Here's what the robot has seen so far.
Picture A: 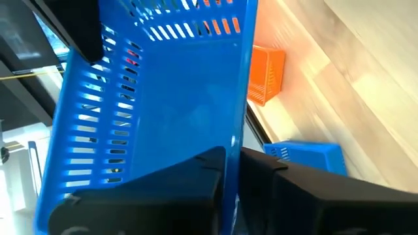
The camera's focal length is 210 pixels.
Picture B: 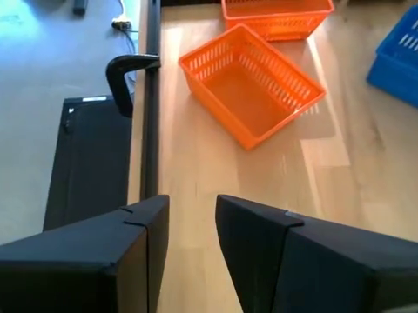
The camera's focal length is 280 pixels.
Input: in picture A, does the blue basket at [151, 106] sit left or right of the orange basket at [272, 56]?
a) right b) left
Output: b
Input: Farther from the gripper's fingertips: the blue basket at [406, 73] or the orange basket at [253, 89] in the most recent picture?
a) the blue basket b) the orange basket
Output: a
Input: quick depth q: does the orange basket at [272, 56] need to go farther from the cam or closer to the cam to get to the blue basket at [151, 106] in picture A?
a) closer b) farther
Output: a
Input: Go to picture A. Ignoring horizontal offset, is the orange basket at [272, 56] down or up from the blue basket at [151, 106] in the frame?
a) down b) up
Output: b
